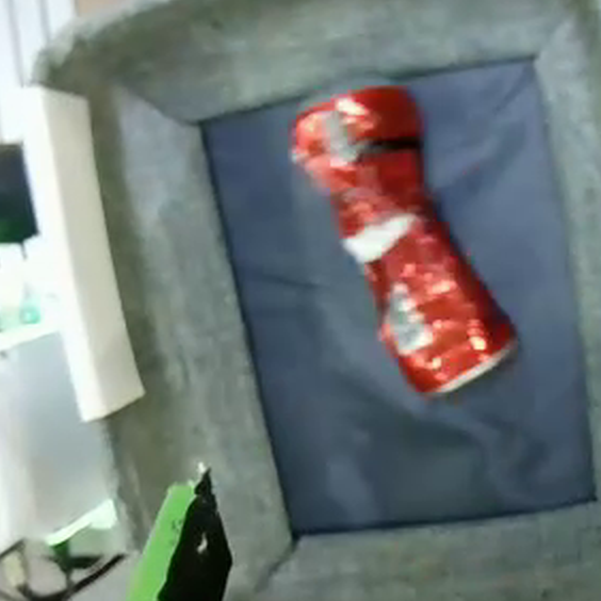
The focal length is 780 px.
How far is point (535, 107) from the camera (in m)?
0.337
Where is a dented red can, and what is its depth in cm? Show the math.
Position in the image: (401, 267)
Opposite edges: (339, 95), (465, 382)
Span in pixels = sqrt((465 - 339)**2 + (382 - 95)**2) = 313 px
True span ~ 13.7 cm
Depth = focal length * true span / span in pixels = 780 * 13.7 / 313 = 34.1 cm
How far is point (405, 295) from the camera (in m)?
0.339
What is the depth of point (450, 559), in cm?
36.5
